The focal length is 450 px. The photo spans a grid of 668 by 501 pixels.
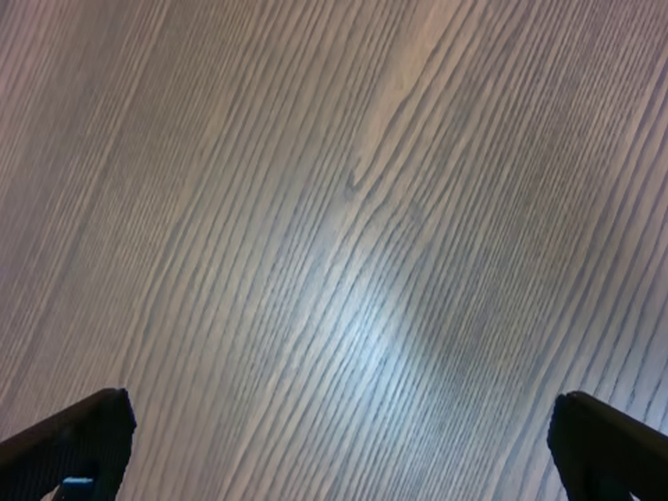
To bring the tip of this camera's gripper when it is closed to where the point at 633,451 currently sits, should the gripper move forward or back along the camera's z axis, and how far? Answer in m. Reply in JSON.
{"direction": "back", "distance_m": 0.027}

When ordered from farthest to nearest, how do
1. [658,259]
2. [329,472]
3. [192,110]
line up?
[192,110]
[329,472]
[658,259]

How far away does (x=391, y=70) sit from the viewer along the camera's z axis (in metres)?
0.332

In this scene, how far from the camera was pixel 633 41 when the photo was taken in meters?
0.293

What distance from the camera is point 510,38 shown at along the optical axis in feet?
1.027

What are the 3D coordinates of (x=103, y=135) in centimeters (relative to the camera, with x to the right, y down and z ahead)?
(-19.7, -9.9, 38.8)

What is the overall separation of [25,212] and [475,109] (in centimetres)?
38.7

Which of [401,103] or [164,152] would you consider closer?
[401,103]

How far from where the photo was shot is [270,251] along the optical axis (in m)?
0.342

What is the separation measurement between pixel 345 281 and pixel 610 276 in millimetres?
174

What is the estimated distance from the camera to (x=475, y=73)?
31.7 centimetres

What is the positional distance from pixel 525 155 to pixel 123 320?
33.1 cm

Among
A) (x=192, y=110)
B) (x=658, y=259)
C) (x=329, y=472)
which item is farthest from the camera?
(x=192, y=110)

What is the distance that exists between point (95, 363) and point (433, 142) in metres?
0.319

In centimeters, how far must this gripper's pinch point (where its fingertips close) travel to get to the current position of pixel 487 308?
23.1

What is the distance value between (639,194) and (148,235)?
1.175 ft

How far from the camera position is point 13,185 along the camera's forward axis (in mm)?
407

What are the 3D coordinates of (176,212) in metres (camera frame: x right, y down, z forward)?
(-0.127, -0.031, 0.365)

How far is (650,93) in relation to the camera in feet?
0.946

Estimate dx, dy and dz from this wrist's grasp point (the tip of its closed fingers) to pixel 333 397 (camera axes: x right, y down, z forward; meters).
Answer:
(-0.002, 0.070, 0.226)

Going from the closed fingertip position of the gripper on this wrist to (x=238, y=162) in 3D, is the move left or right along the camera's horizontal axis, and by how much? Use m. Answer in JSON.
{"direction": "left", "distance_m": 0.076}

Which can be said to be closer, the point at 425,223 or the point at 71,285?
the point at 425,223

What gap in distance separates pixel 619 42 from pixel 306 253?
0.257 metres

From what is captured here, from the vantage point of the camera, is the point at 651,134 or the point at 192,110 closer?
the point at 651,134

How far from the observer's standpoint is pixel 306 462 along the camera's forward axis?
0.322 m

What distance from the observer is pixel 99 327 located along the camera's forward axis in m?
0.372

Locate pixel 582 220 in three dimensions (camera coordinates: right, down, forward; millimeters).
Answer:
(163, -20, 292)
